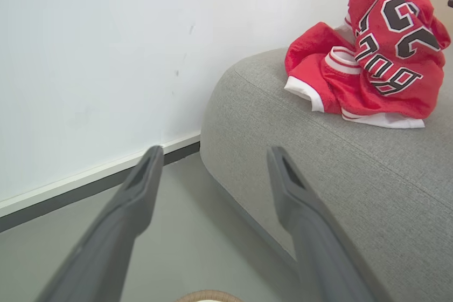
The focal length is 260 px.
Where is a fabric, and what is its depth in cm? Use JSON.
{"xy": [396, 41], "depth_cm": 30.9}
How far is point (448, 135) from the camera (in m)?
0.319
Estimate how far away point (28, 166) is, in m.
0.457
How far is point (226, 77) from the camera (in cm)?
46.3
